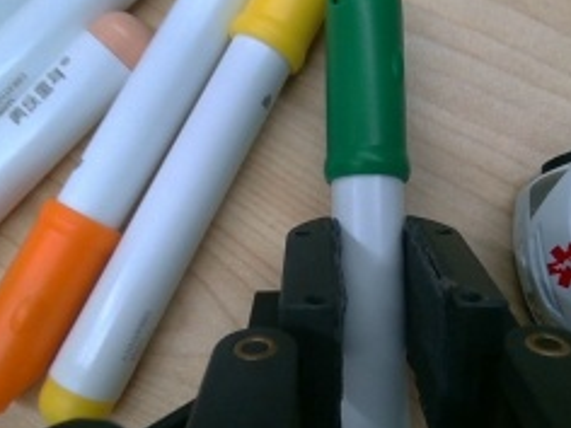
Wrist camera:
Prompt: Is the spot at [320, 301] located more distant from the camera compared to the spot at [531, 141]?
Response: no

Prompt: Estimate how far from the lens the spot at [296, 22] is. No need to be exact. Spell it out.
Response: one hundred twelve millimetres

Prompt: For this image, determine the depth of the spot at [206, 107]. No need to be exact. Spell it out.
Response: one hundred eleven millimetres

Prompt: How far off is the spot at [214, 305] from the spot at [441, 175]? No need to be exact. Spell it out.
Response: fifty-eight millimetres

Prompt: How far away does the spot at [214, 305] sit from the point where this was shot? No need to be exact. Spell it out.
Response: one hundred seventeen millimetres

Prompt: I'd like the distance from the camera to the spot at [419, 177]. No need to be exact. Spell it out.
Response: one hundred seventeen millimetres

